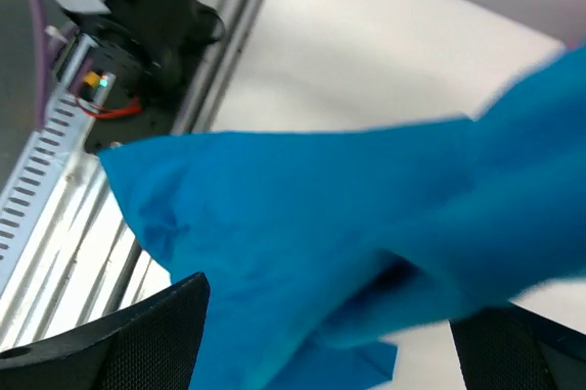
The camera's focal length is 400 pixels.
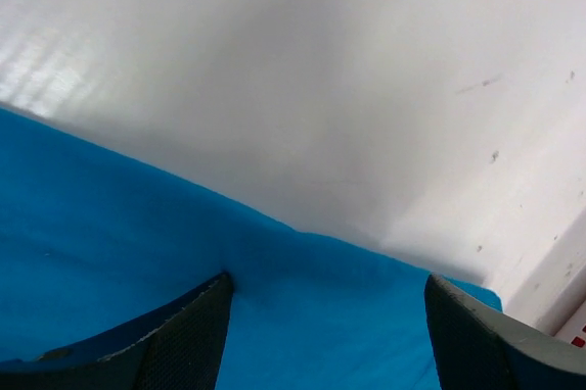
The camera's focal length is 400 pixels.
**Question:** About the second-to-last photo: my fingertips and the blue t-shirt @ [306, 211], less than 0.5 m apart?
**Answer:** yes

